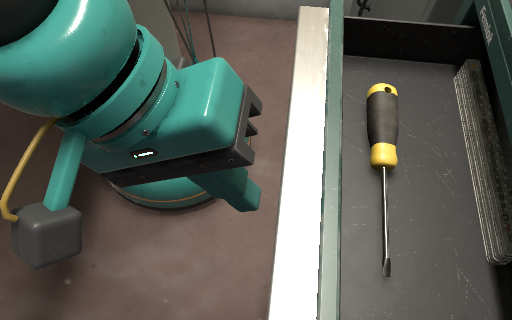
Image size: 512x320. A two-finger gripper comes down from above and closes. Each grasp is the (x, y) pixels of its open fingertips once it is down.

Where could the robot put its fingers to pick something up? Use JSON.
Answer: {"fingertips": [[359, 174], [405, 178]]}

